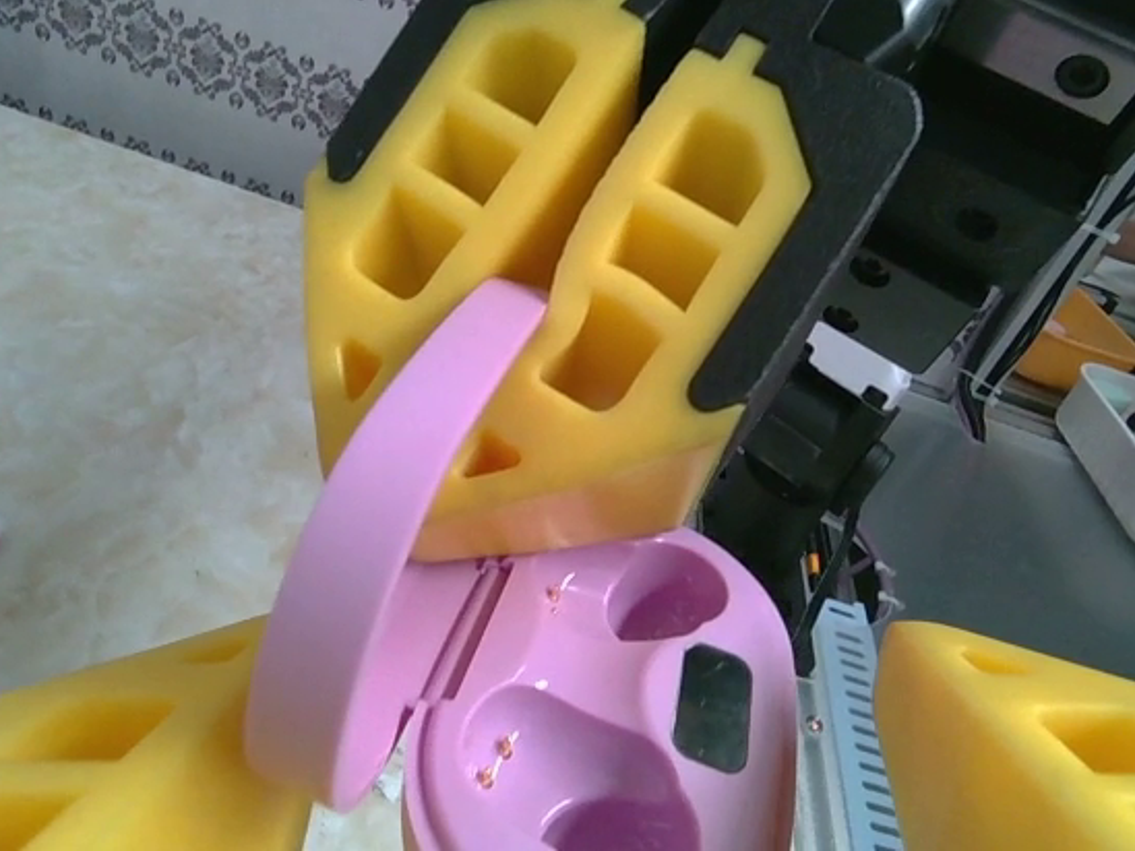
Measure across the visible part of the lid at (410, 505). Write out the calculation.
True span ~ 5.0 cm
Edges: (283, 783), (512, 283)
Span in pixels = sqrt((512 - 283)**2 + (783 - 283)**2) = 550 px
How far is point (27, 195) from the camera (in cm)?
60.1
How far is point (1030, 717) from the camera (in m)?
0.068
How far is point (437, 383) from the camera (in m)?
0.069
